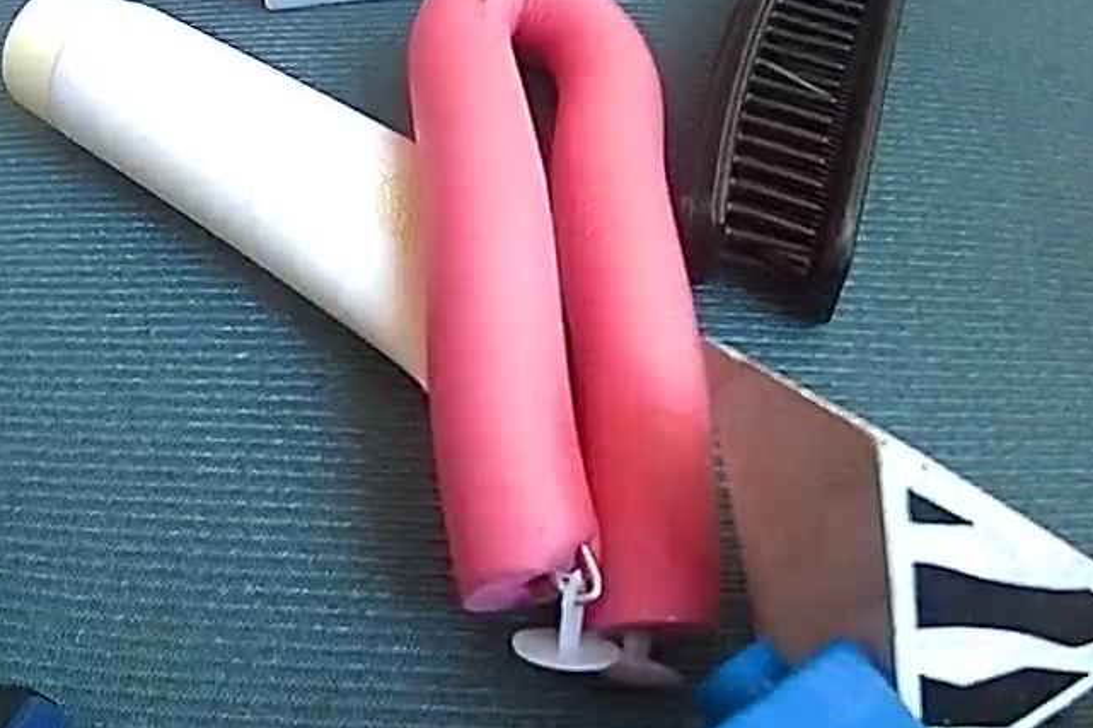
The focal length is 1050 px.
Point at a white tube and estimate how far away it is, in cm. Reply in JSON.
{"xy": [224, 154], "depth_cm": 13.8}
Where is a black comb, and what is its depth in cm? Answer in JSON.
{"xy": [803, 103], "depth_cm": 15.0}
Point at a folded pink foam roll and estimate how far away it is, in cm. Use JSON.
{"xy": [565, 290], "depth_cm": 12.0}
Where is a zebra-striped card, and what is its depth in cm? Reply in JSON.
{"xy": [957, 580], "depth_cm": 8.7}
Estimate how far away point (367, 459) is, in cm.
13.0
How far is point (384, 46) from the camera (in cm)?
17.8
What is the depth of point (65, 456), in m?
0.13
